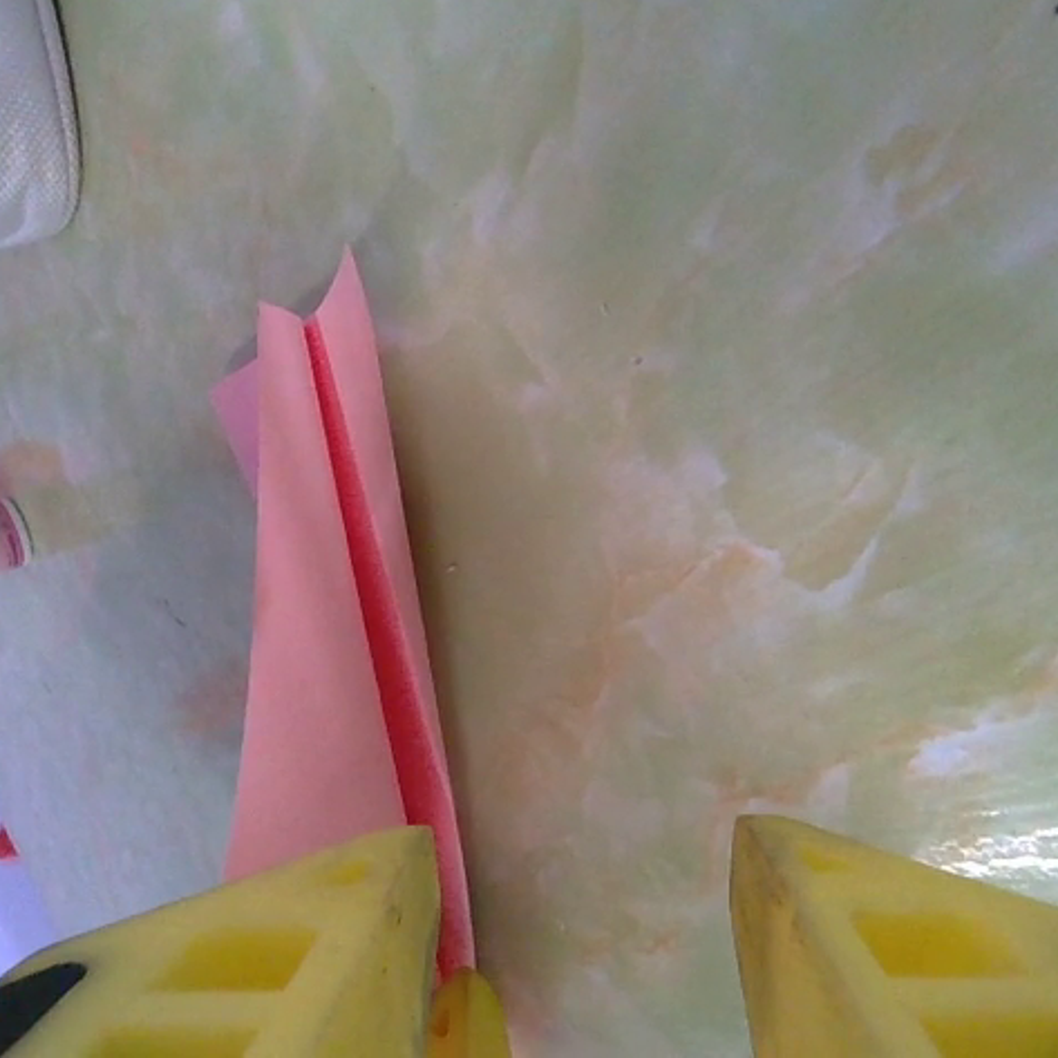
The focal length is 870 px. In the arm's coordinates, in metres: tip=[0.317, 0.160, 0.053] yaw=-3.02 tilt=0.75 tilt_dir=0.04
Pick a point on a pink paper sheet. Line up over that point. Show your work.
Pink paper sheet: pixel (345, 761)
Spot straight below the gripper: (782, 701)
Gap right in the picture: about -0.075 m
Gap up in the picture: about -0.032 m
Picture right, in the arm's axes = (cos(yaw), sin(yaw)) = (cos(-3.02), sin(-3.02)) = (-0.993, -0.121)
Picture up, in the arm's axes = (-sin(yaw), cos(yaw)) = (0.121, -0.993)
Move = gap right * picture right + gap up * picture up = -0.075 * (-0.993, -0.121) + (-0.032) * (0.121, -0.993) = (0.071, 0.041) m
Goal = tip + move = (0.317, 0.160) + (0.071, 0.041) = (0.388, 0.201) m
Distance to move = sqrt(0.071^2 + 0.041^2) = 0.082 m
Lined up before the move (within 0.02 m)? 0.082 >= 0.02, so no
